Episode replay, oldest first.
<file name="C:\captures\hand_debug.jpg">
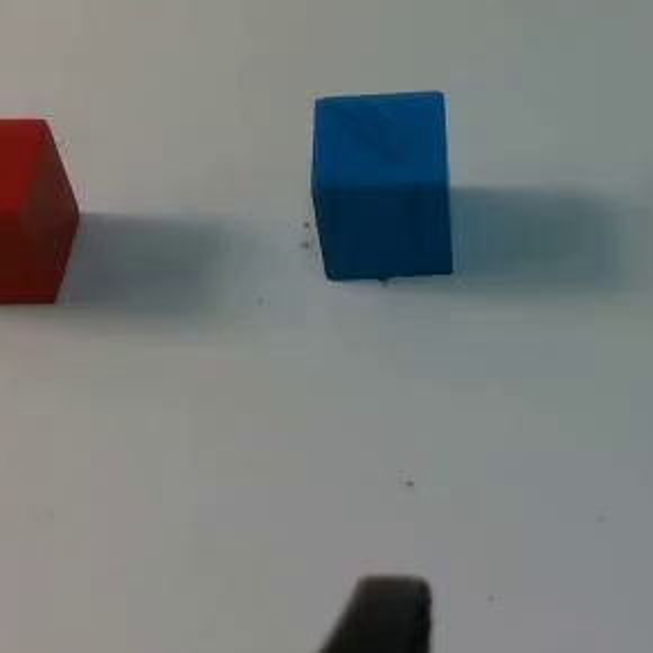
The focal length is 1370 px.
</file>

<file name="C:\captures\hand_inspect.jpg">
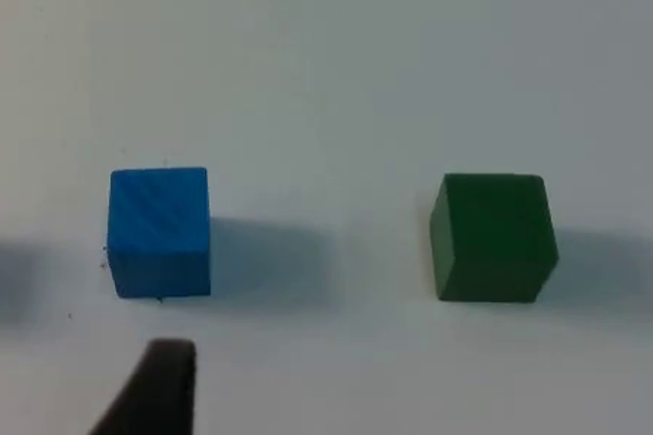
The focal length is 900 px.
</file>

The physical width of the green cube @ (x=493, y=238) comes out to 7 cm.
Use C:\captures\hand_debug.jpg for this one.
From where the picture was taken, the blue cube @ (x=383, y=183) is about 49 cm away.
